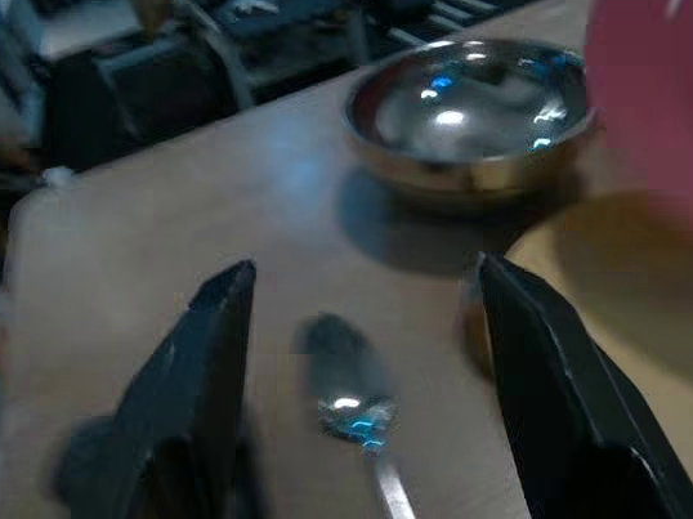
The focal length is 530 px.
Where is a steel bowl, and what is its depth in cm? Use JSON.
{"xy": [470, 125], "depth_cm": 33.2}
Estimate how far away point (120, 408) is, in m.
0.07
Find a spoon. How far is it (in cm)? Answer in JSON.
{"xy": [348, 383], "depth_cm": 23.9}
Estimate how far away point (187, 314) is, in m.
0.09
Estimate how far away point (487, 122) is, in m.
0.33
